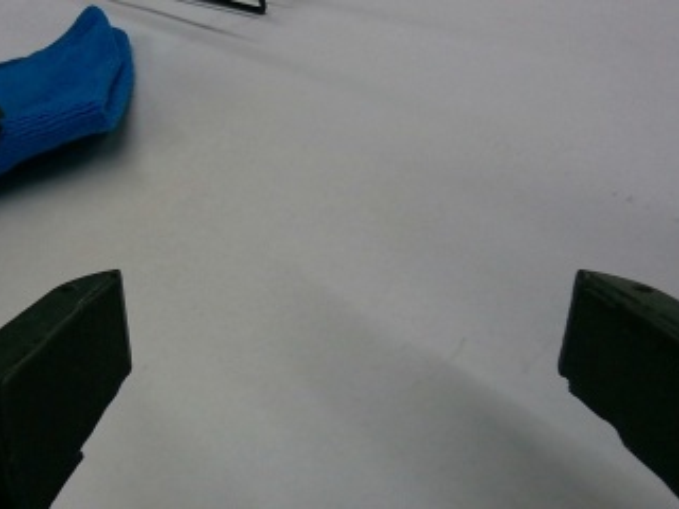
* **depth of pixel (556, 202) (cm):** 17
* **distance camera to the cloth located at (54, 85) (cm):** 26
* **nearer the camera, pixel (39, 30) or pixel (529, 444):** pixel (529, 444)
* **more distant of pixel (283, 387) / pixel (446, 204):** pixel (446, 204)
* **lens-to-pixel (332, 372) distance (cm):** 15
